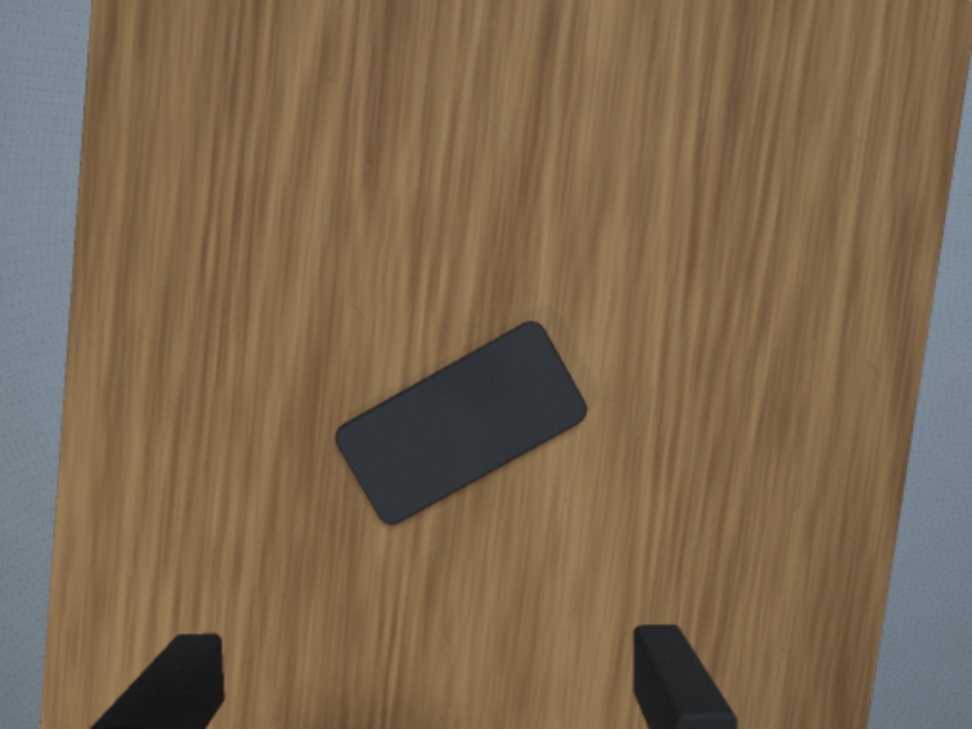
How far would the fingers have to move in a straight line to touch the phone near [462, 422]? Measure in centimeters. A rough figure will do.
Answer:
27 cm.
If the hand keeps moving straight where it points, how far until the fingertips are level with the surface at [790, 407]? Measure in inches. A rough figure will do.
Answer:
11 in.
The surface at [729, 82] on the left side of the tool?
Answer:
No.
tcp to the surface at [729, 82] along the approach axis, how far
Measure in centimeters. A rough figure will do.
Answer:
28 cm.
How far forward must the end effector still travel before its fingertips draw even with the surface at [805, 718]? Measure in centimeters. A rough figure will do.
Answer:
27 cm.
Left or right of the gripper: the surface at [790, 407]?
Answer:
Right.
